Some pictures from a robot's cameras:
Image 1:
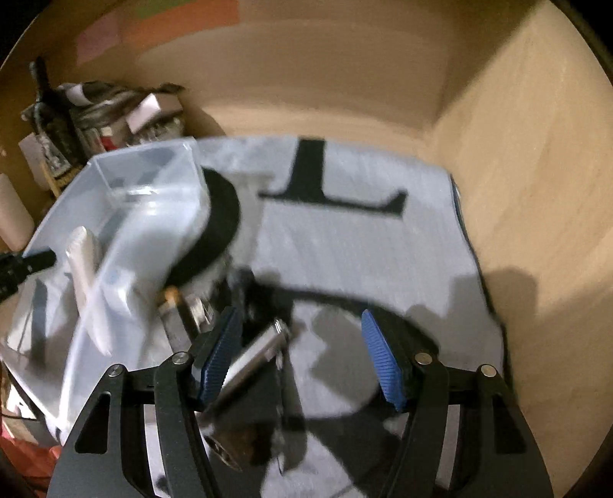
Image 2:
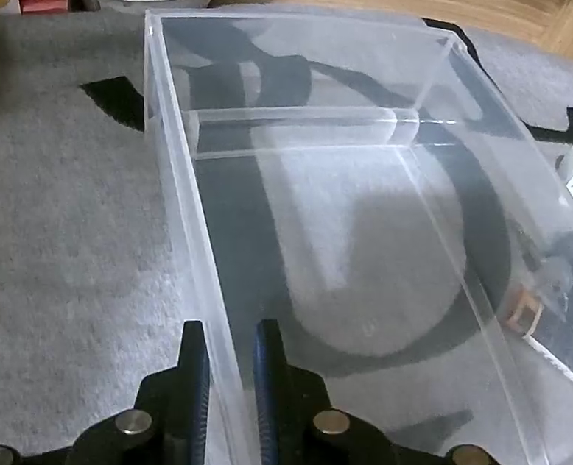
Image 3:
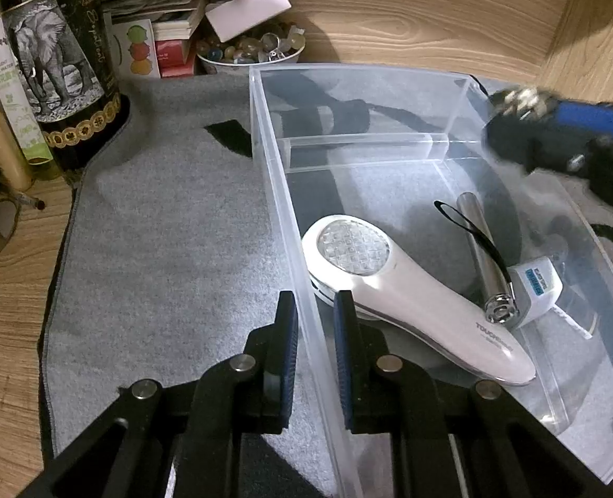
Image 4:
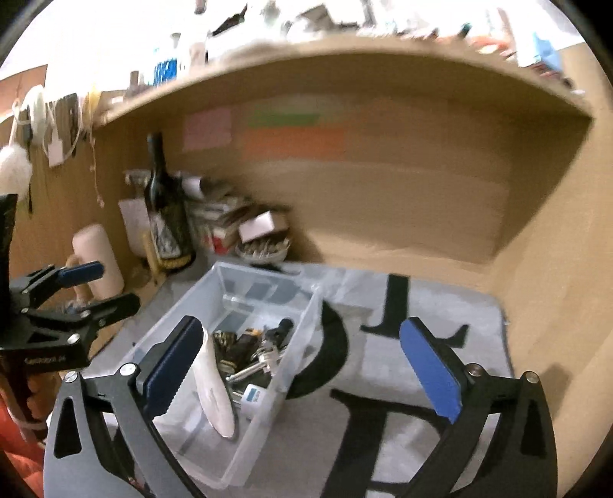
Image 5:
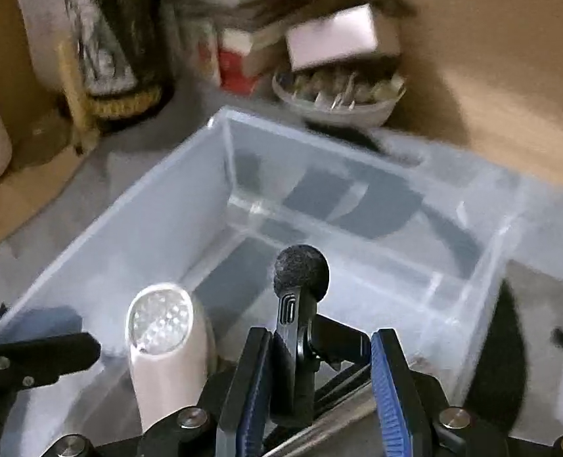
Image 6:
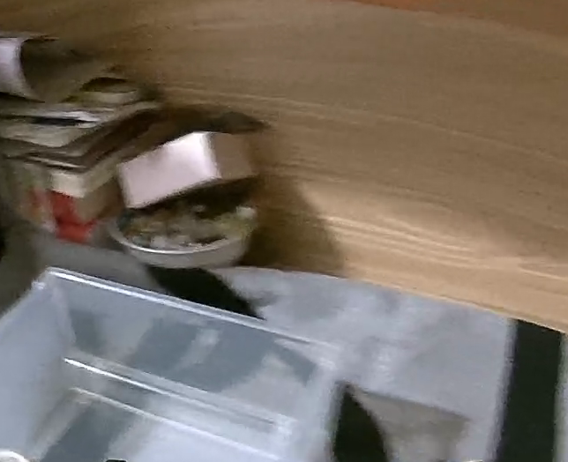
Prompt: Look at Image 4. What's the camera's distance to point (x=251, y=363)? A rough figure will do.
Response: 11 inches

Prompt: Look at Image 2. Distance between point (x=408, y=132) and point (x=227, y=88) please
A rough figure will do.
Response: 5 inches

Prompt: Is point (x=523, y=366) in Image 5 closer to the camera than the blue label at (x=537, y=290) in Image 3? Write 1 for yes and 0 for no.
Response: 0

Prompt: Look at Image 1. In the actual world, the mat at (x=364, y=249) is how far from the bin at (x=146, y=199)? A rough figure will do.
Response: 10 inches

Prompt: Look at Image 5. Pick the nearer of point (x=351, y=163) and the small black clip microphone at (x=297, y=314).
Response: the small black clip microphone at (x=297, y=314)

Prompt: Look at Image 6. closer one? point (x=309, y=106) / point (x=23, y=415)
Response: point (x=23, y=415)

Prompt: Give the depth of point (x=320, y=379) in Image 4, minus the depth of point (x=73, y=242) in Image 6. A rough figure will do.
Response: -4 inches

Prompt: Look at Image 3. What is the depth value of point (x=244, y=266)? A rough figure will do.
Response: 7 inches

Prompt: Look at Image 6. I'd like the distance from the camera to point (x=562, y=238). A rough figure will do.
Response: 14 inches

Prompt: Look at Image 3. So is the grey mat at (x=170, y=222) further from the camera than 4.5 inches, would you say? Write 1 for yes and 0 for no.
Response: 1

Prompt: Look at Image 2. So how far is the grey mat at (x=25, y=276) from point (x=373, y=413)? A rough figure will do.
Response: 6 inches

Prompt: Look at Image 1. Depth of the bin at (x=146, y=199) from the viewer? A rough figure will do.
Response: 10 inches

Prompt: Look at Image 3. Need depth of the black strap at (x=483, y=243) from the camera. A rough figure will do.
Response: 7 inches

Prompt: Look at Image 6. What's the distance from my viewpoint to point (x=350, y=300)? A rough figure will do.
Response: 15 inches

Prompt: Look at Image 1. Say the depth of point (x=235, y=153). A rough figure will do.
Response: 12 inches

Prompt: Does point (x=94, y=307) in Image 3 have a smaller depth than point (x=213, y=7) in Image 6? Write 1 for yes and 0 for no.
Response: 1

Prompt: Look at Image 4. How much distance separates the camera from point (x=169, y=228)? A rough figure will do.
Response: 15 inches

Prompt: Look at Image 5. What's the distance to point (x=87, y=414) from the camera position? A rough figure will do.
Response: 7 inches

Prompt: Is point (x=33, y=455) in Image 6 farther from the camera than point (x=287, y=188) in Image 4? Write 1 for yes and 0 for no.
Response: 0

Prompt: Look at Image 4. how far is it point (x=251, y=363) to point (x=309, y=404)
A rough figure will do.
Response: 4 inches

